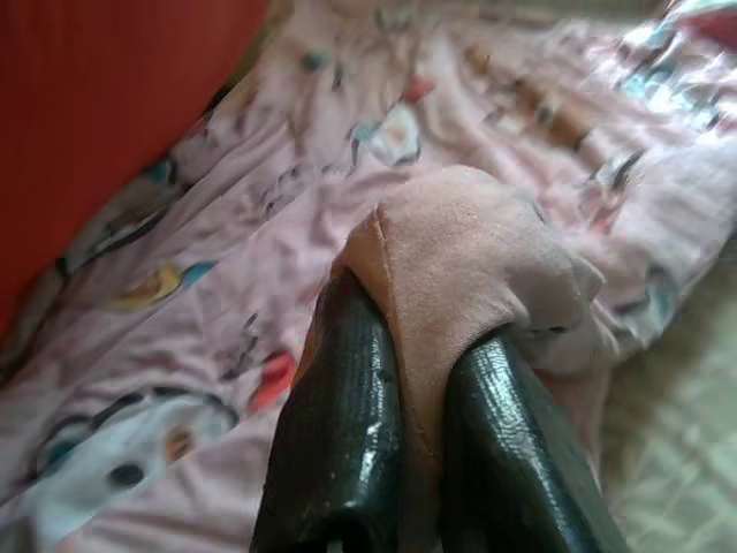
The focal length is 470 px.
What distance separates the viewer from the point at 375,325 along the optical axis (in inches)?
2.52

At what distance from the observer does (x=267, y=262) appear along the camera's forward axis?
1.483 ft

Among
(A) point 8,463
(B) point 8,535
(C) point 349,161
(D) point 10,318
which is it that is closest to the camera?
(B) point 8,535

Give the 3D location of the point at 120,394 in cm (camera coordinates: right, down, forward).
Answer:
(-19.3, 9.2, 35.5)

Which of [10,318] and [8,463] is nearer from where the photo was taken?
[8,463]

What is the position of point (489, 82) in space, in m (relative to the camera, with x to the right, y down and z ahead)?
(0.215, -0.347, 0.834)

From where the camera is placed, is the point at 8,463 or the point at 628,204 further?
the point at 628,204

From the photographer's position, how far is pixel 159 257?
47.7 cm

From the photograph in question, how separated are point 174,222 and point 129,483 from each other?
0.298 meters

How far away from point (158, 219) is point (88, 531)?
13.81 inches

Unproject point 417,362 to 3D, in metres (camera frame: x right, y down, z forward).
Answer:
(0.006, 0.012, 0.062)

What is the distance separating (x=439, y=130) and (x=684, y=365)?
1.402 ft

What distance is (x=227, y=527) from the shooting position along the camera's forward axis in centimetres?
26.8

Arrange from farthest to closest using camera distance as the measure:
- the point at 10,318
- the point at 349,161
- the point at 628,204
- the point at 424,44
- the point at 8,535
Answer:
the point at 424,44 → the point at 349,161 → the point at 628,204 → the point at 10,318 → the point at 8,535

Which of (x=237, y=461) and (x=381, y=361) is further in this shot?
(x=237, y=461)

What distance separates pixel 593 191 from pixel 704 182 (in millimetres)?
111

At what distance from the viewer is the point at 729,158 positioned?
48.5 centimetres

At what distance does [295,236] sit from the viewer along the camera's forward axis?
0.479 meters

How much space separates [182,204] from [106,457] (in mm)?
308

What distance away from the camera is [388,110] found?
698 millimetres

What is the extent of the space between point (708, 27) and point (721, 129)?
1.146 ft

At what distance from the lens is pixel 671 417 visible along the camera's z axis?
39.0 cm

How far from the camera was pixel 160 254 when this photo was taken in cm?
48.2
